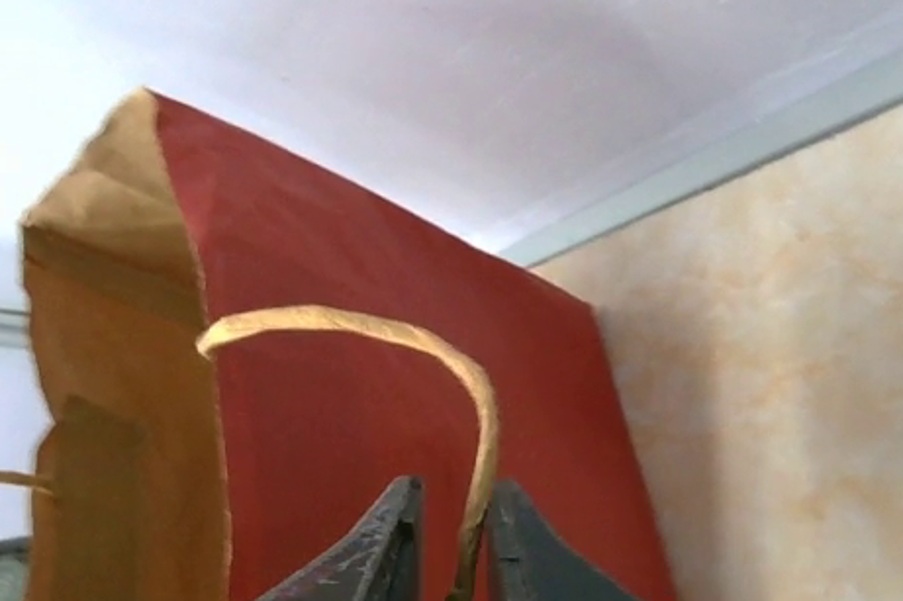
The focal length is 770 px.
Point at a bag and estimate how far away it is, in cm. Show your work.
Pixel: (198, 478)
Endpoints: (36, 363), (606, 363)
Size in the image = 606 − 36 = 570 px
Real size ≈ 26.6 cm
Depth = focal length × real size / size in the image = 770 × 26.6 / 570 = 35.9 cm
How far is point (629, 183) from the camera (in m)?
0.43
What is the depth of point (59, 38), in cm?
34.5
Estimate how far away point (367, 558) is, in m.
0.10
